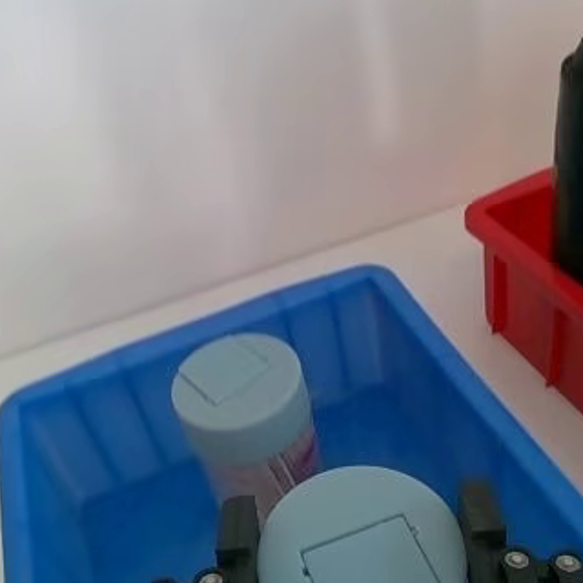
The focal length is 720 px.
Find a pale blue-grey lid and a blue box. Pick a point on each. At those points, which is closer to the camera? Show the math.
Pale blue-grey lid: at (239, 390), depth ≈ 25.2 cm
Blue box: at (110, 509), depth ≈ 31.3 cm
Compare the depths: 25.2 < 31.3
Closer: pale blue-grey lid
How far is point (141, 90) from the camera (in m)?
0.36
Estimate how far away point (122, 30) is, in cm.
34.3
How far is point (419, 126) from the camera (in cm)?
44.0
